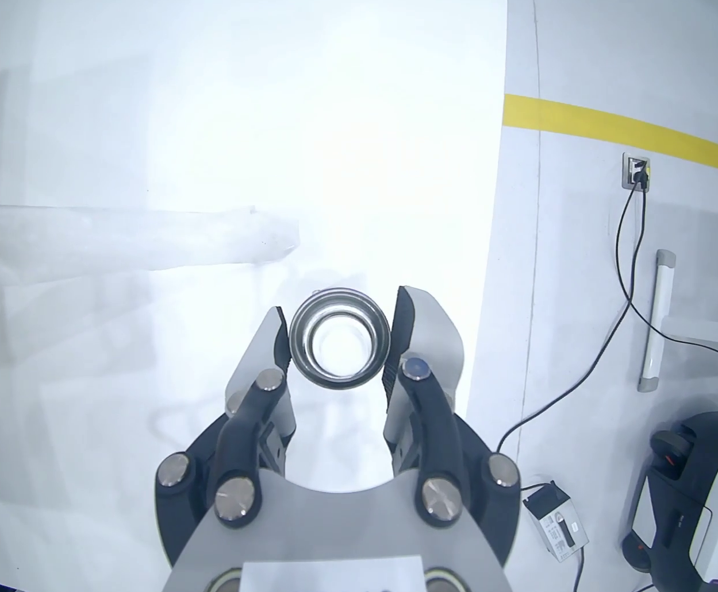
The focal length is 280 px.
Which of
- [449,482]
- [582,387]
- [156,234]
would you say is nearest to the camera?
[449,482]

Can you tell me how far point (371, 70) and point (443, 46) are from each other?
6.1 centimetres

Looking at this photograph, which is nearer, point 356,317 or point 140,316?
point 356,317

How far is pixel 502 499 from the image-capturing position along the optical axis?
65mm

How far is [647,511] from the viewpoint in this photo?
37.46 inches

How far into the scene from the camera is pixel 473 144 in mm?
209

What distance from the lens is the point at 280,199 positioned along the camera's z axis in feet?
0.647

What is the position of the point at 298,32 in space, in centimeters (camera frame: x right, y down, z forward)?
(-4.5, -19.2, 19.2)

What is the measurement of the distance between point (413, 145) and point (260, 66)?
0.124 meters

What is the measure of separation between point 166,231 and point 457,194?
0.696 ft

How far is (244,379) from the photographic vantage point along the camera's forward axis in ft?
0.303

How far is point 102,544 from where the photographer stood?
199mm

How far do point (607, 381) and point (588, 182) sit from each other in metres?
0.680

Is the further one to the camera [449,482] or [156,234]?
[156,234]

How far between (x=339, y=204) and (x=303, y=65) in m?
0.105

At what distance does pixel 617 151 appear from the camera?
3.044ft

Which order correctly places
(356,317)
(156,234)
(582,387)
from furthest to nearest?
1. (582,387)
2. (156,234)
3. (356,317)

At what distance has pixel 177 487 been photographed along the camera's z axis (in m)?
0.065

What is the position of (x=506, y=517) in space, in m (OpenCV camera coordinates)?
(0.034, 0.052, 0.064)

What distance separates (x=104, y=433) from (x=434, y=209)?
0.294 metres

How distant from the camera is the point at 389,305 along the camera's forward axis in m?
0.208

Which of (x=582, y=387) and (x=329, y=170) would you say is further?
(x=582, y=387)

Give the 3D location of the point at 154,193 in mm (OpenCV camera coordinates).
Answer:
(-144, -71, 188)
